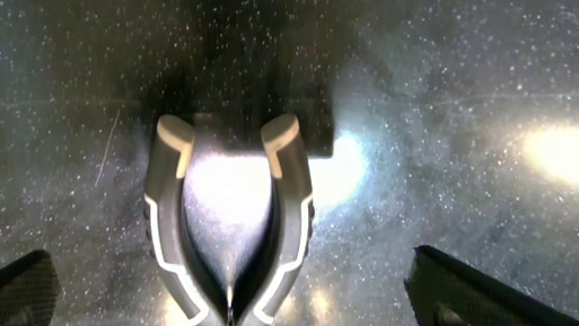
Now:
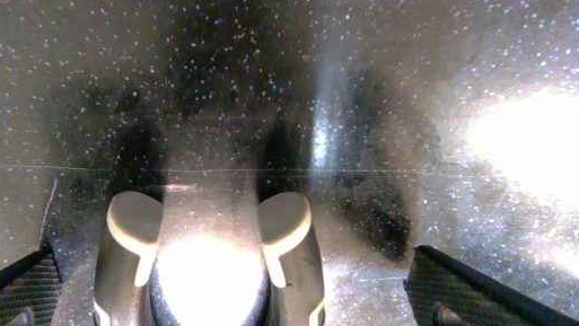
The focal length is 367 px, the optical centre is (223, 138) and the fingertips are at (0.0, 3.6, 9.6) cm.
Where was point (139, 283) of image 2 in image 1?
[179, 176]
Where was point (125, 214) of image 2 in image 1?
[169, 124]
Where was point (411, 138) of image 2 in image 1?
[370, 74]
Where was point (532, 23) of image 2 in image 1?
out of view
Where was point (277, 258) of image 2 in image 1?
[275, 153]
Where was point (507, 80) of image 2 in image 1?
[434, 29]
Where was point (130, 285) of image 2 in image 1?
[173, 178]
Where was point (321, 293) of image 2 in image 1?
[309, 189]
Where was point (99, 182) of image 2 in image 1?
[149, 111]
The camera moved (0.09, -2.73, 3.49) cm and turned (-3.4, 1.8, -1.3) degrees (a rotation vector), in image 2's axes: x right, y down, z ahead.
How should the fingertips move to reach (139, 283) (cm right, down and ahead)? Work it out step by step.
In image 1: (179, 176)
Lens distortion: small
With the camera's turn undone = (179, 176) rotated by (3.4, -1.8, 1.3) degrees = (167, 153)
Parallax in y = 153 - 283 = -130 px
Pixels from centre = 153 - 138 = 15 px
Depth = (focal length · move down - pixels from centre · move ahead) / parallax = (367 · (-2.73) - 15 · 3.49) / (-130) = (-1001.91 - 52.35) / (-130) = -1054.26 / (-130) = 8.1 cm
Right of the camera = (x - centre x) · depth / focal length = (139 - 223) · 8.1 / 367 = -1.9 cm
Down from the camera = (y - centre y) · depth / focal length = (283 - 138) · 8.1 / 367 = 3.2 cm
Offset = (right, down, depth) - fingertips = (-1.9, 3.2, 8.1) - (0.0, 3.6, 9.6) = (-1.9, -0.4, -1.5) cm
Between the fingers? maybe
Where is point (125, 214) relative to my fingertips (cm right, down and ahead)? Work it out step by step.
In image 1: (169, 124)
Lens distortion: small
With the camera's turn undone = (169, 124) rotated by (3.4, -1.8, 1.3) degrees = (157, 101)
Parallax in y = 101 - 214 = -113 px
Pixels from centre = 101 - 138 = -37 px
Depth = (focal length · move down - pixels from centre · move ahead) / parallax = (367 · (-2.73) - (-37) · 3.49) / (-113) = (-1001.91 - (-129.13)) / (-113) = -872.78 / (-113) = 7.7 cm
Right of the camera = (x - centre x) · depth / focal length = (125 - 223) · 7.7 / 367 = -2.1 cm
Down from the camera = (y - centre y) · depth / focal length = (214 - 138) · 7.7 / 367 = 1.6 cm
Offset = (right, down, depth) - fingertips = (-2.1, 1.6, 7.7) - (0.0, 3.6, 9.6) = (-2.1, -2.0, -1.9) cm
Between the fingers? no
